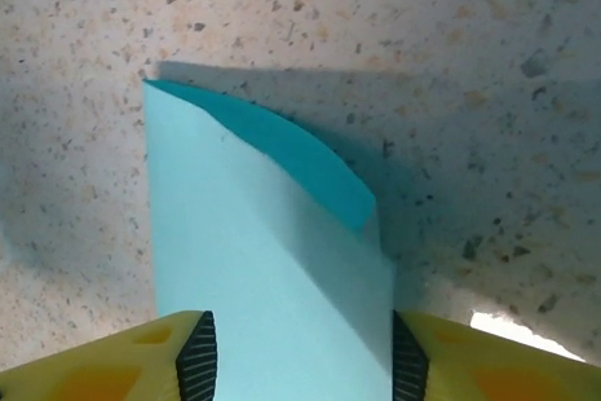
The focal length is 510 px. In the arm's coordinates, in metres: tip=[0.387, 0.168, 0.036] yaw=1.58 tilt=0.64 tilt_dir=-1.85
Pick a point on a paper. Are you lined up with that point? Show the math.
Paper: at (265, 285)
Where the gripper would land if it went straight down: (368, 274)
Error right in the picture ~ -0.030 m
Error up in the picture ~ -0.014 m
Picture right, in the arm's axes = (cos(yaw), sin(yaw)) = (cos(1.58), sin(1.58)) = (-0.009, 1.000)
Picture up, in the arm's axes = (-sin(yaw), cos(yaw)) = (-1.000, -0.009)
Move = error right * picture right + error up * picture up = -0.030 * (-0.009, 1.000) + (-0.014) * (-1.000, -0.009) = (0.014, -0.030) m
New position = tip + move = (0.387, 0.168) + (0.014, -0.030) = (0.401, 0.138) m
Length of the move = sqrt(0.014**2 + (-0.030)**2) = 0.033 m
Lined up (within 0.02 m)? 0.033 >= 0.02, so no
